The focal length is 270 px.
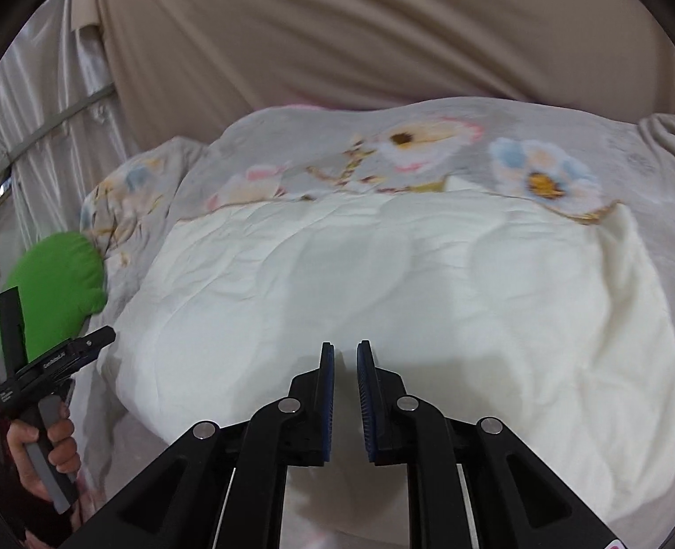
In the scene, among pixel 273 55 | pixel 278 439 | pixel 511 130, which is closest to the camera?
pixel 278 439

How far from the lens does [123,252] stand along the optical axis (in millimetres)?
470

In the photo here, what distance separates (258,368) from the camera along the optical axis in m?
0.131

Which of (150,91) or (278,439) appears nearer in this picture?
(278,439)

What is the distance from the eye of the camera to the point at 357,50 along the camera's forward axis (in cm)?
38.7

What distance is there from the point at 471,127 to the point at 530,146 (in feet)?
0.325

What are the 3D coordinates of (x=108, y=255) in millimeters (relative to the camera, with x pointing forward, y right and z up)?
(473, -535, 50)

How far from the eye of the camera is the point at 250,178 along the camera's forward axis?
0.459 meters

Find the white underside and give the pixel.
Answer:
(384, 274)

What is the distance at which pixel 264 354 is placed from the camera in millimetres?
136

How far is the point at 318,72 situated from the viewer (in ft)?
1.478

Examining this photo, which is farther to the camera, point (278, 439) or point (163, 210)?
point (163, 210)

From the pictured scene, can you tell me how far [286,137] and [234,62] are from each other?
0.257 meters

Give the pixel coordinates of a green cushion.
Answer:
[56,288]

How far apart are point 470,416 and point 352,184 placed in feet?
1.044

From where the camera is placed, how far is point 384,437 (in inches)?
2.57

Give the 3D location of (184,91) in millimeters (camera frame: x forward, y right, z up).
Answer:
(522, -405, 485)

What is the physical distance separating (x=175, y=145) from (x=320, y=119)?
0.442m

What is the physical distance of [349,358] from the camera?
0.404 ft
